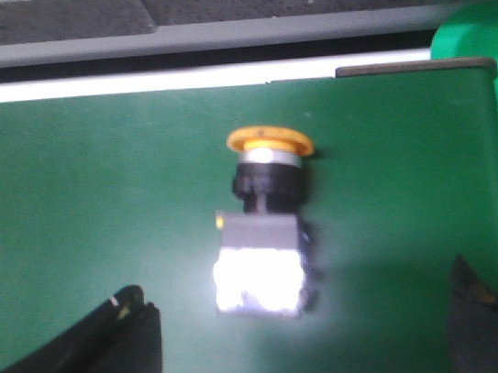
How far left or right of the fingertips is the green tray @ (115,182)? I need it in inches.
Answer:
3.6 inches to the left
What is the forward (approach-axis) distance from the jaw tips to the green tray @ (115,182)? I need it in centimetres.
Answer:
about 11.2 centimetres
